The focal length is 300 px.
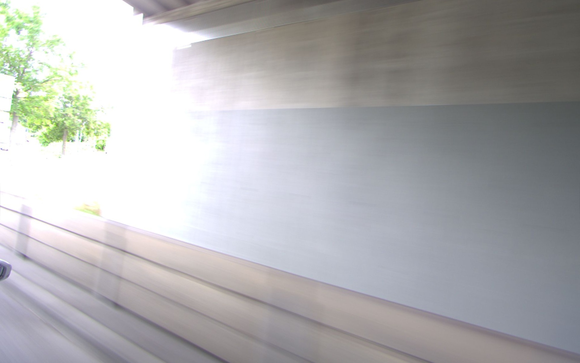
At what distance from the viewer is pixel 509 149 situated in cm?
342

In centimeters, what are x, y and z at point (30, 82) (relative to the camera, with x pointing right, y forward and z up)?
(-1601, 1830, 630)

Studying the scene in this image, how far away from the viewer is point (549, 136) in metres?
3.25

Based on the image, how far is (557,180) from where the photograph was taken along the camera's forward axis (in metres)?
3.18

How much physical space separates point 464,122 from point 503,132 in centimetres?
43

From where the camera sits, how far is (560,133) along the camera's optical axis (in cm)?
320

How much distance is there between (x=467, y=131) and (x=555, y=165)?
92 cm

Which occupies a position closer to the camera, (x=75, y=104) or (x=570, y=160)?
(x=570, y=160)

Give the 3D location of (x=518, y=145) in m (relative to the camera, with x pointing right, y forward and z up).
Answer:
(2.57, 3.38, 0.48)

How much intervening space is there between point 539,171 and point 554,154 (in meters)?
0.22

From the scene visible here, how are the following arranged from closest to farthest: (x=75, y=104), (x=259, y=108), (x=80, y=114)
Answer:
(x=259, y=108) < (x=75, y=104) < (x=80, y=114)

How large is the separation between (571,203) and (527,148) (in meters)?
0.68

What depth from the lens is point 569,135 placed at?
125 inches

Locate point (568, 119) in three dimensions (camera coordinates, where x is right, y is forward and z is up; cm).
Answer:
(297, 319, 72)

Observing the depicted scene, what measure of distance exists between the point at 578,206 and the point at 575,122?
0.84 metres

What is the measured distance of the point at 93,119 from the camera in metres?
29.8

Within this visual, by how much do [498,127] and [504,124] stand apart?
65 mm

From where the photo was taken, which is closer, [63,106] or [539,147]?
[539,147]

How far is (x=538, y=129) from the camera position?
3.29 metres

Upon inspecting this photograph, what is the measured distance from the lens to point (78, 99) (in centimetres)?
2818

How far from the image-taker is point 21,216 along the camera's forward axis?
4095 mm

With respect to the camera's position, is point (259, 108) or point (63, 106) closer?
point (259, 108)

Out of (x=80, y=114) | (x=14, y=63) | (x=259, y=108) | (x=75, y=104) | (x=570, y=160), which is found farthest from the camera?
(x=80, y=114)
